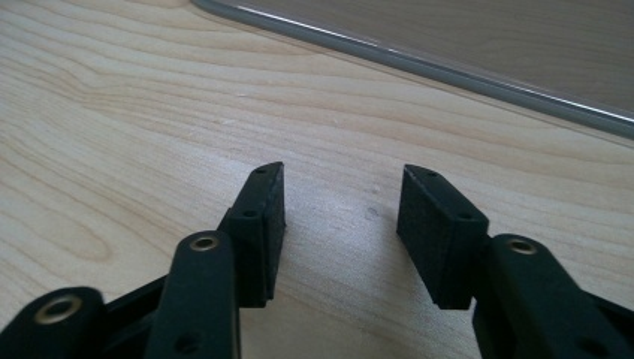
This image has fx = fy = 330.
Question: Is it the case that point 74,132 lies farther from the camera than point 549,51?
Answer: no

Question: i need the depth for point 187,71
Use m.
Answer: 0.146

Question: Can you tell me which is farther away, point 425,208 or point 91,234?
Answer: point 91,234

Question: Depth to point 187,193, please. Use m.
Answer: 0.115

